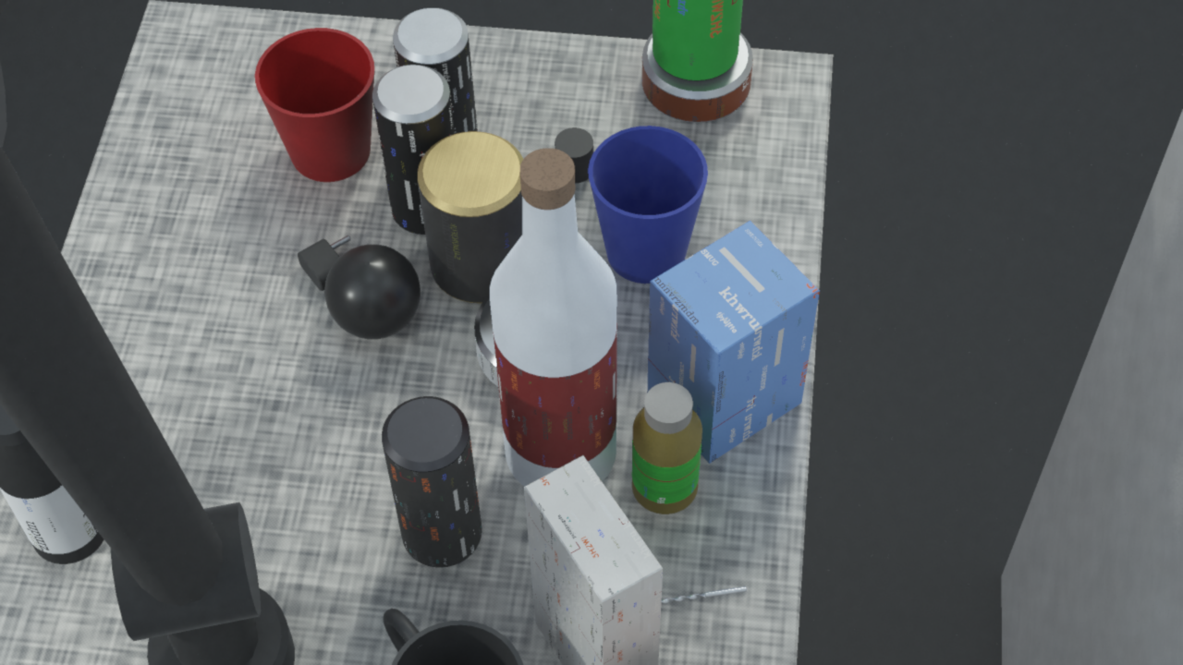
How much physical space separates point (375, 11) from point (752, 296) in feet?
5.412

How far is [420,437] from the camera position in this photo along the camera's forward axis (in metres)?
1.098

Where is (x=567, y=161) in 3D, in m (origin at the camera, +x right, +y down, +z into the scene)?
(-0.013, -0.094, 1.001)

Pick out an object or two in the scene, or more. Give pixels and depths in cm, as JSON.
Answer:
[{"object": "ball", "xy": [372, 291], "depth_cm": 124.9}]

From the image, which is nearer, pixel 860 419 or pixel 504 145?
pixel 504 145

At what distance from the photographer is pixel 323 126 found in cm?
131.0

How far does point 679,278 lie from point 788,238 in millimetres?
209

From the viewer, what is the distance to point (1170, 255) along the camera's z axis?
57.64 inches

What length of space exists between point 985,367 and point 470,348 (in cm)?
118.5

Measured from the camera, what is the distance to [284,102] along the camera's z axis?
1369 mm

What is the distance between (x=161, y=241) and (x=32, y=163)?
4.175ft

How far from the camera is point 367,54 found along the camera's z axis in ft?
4.368

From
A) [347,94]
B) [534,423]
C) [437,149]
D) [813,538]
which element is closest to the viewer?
[534,423]

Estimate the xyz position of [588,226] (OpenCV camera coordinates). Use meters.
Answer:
(-0.002, -0.078, 1.354)

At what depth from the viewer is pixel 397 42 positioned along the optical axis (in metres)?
1.279

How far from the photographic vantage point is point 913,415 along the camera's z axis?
2.285 m

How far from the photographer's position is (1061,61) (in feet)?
8.571

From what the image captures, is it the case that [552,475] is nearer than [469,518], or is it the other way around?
[552,475]
